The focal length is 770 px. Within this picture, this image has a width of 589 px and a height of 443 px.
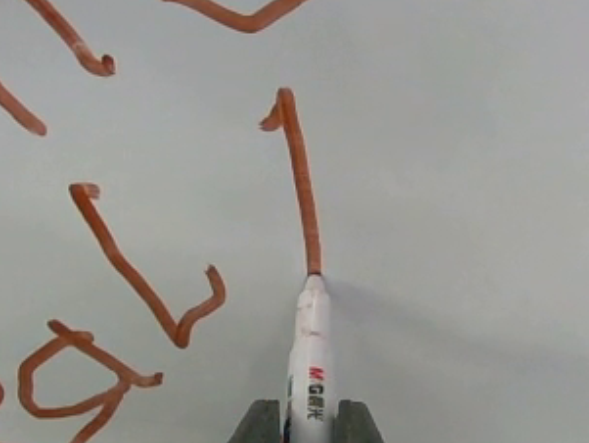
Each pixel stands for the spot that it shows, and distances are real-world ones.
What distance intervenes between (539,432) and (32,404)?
0.424 ft

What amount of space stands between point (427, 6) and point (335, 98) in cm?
2.5

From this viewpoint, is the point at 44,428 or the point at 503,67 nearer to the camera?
the point at 503,67

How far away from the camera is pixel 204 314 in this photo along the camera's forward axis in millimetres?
176

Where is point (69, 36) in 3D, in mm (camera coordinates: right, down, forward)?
(-41, -34, 150)

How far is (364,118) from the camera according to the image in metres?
0.158

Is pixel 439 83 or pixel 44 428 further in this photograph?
pixel 44 428

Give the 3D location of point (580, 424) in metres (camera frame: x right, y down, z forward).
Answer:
(0.076, 0.053, 0.194)

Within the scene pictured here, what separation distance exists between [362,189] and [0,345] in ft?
0.296

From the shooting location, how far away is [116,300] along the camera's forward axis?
6.86 inches

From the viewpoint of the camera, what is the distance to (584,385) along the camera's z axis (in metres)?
0.189

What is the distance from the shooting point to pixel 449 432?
194mm

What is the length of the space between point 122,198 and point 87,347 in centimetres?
3.9

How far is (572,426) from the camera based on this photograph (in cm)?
19.5

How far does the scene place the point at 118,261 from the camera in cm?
17.0

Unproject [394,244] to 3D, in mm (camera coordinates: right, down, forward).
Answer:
(22, 5, 170)

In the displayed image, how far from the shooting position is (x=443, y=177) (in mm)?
164

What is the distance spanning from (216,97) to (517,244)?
0.073 metres

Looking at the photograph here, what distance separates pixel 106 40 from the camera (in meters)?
0.151

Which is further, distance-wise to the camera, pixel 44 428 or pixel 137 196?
pixel 44 428

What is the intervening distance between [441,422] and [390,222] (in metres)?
0.059
